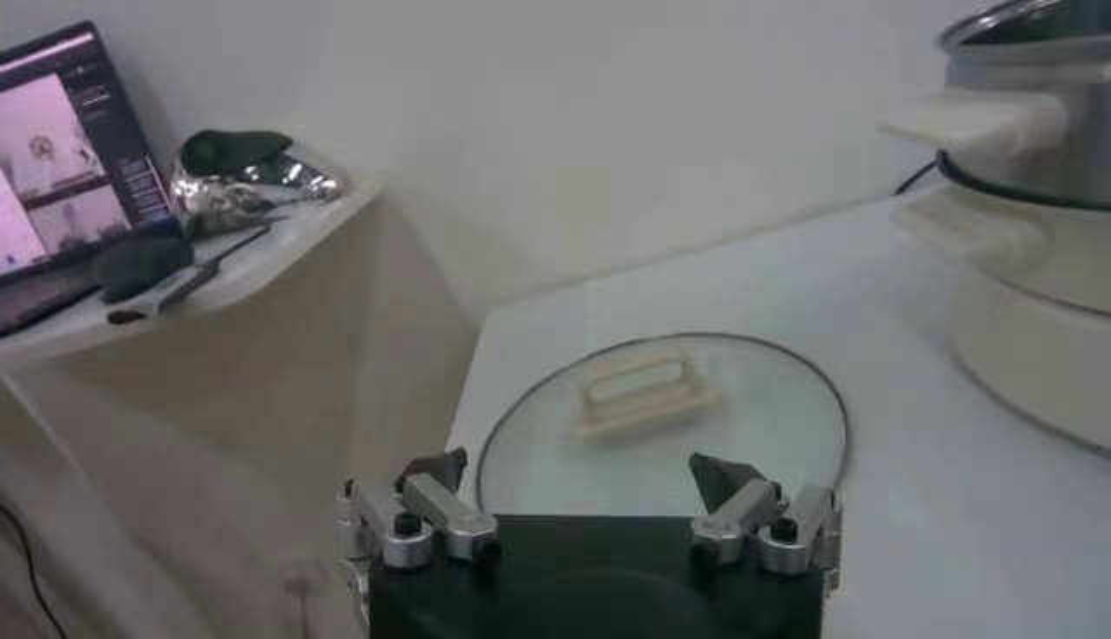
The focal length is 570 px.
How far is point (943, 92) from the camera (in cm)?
31.9
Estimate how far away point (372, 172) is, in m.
0.705
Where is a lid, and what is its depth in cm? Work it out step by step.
Pixel: (665, 398)
Edges: (497, 424), (846, 424)
Apparent size = 846 − 497 = 349 px
Physical size ≈ 28.2 cm
Depth = focal length × physical size ÷ apparent size = 570 × 28.2 ÷ 349 = 46.1 cm
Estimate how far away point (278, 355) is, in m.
0.823
